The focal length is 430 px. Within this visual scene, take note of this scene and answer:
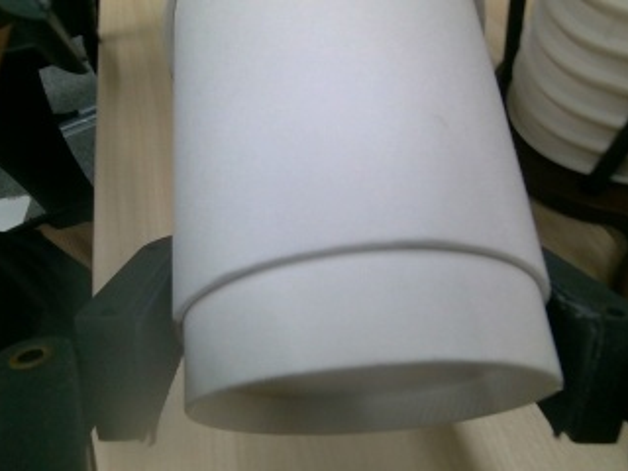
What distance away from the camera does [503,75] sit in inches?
7.77

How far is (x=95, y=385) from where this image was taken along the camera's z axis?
0.059 meters

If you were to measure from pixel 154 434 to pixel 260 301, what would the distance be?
0.144 meters

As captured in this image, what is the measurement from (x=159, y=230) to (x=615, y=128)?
191 mm

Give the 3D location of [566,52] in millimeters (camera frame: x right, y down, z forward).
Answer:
(82, -60, 140)

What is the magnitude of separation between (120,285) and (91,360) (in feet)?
0.039

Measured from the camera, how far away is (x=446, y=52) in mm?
63

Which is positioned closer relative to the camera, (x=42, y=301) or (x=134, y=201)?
(x=134, y=201)

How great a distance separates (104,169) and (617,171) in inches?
9.59

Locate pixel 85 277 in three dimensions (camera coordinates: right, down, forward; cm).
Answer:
(-15.7, 2.9, 28.5)

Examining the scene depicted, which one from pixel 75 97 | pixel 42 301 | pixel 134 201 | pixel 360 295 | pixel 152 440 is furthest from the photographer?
pixel 75 97

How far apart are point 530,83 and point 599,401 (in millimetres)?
133

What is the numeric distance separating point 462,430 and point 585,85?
0.121 meters

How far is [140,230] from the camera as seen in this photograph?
8.36 inches

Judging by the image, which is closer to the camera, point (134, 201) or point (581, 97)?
point (581, 97)

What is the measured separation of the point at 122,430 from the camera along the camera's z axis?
64 millimetres

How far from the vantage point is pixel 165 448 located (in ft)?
0.526

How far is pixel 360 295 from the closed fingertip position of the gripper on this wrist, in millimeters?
65

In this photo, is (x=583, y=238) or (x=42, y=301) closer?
(x=583, y=238)

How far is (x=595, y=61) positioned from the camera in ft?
0.434

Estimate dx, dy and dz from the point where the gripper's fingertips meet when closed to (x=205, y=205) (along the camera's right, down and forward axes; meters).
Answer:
(-0.020, -0.011, -0.055)

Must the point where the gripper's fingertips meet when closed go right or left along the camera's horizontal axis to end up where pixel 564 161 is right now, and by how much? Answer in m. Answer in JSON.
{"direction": "right", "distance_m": 0.091}

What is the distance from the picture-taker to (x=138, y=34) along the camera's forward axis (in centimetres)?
30.1

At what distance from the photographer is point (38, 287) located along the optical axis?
0.269 metres

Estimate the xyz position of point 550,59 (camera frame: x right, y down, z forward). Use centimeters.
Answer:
(8.1, -6.0, 14.8)

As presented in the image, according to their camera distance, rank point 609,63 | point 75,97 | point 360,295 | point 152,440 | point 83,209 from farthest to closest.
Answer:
1. point 75,97
2. point 83,209
3. point 152,440
4. point 609,63
5. point 360,295

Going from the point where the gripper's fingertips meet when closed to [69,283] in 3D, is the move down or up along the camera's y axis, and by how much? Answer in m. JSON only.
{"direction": "down", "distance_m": 0.026}
